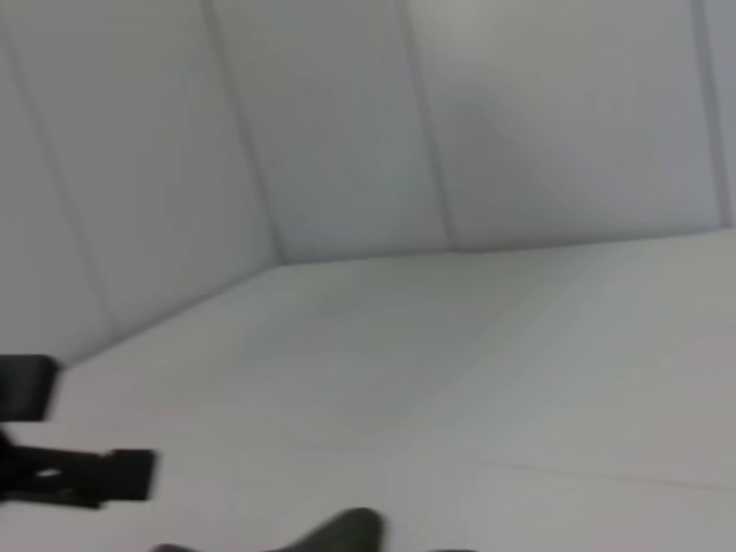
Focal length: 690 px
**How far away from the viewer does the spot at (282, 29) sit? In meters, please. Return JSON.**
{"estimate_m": 1.148}

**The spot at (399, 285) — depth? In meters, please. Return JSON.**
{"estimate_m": 1.002}

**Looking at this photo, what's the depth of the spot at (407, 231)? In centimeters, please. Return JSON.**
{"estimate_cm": 114.9}

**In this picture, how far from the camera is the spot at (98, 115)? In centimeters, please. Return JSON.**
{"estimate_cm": 105.3}

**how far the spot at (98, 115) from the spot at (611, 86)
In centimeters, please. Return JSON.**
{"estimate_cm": 73.3}

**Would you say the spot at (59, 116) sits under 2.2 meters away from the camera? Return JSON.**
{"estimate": true}

